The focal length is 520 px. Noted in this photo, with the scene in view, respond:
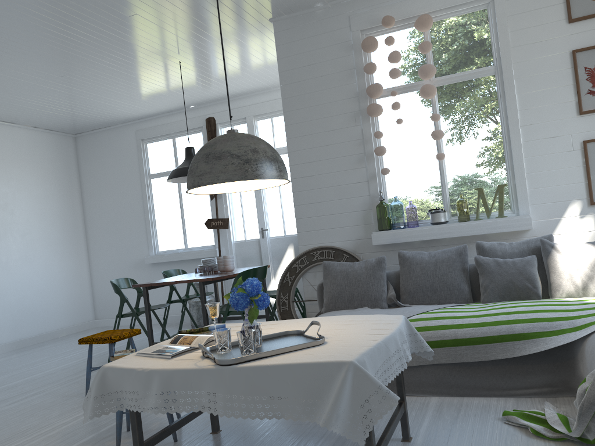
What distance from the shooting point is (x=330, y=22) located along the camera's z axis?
544 cm

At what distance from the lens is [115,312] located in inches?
378

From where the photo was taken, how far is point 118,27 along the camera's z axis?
5.43 metres

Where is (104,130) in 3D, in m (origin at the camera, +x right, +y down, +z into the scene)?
(-3.58, -1.89, 9.54)

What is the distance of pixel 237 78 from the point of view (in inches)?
298

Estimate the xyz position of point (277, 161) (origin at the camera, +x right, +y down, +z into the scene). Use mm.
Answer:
(-110, -391, 2825)

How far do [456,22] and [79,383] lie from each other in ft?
17.4

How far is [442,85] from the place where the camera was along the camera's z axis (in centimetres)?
511

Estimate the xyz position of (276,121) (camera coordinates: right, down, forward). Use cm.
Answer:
(-33, -180, 832)

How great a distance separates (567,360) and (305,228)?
116 inches

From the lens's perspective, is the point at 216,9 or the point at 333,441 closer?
the point at 333,441

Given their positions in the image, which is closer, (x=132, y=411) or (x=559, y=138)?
(x=132, y=411)

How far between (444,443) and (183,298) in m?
5.23

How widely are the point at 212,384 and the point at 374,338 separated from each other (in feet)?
2.74

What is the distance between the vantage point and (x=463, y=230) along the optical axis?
15.9 feet

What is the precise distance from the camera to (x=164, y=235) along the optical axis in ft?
30.2

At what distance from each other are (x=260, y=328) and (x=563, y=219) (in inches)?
132

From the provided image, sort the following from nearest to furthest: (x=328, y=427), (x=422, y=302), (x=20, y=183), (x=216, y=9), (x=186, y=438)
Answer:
(x=328, y=427) < (x=186, y=438) < (x=422, y=302) < (x=216, y=9) < (x=20, y=183)

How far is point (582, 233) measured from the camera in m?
4.65

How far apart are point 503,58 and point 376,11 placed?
1.35 meters

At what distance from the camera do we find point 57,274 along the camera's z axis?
9.07 meters

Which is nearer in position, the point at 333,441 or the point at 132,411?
the point at 132,411

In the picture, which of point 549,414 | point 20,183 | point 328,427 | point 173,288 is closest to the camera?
point 328,427
